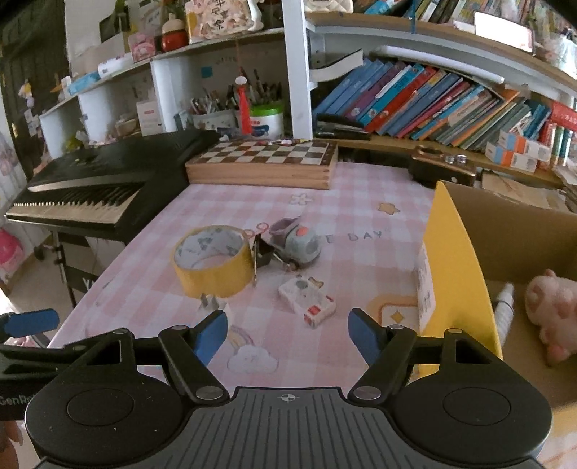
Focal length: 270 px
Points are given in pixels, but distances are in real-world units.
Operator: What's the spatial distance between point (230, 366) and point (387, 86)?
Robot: About 0.615 m.
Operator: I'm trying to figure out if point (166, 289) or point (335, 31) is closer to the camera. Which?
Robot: Point (166, 289).
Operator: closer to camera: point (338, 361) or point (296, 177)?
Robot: Point (338, 361).
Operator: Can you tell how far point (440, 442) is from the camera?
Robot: About 0.036 m.
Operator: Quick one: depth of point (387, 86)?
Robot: About 0.501 m.
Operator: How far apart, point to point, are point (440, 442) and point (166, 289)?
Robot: About 0.319 m.
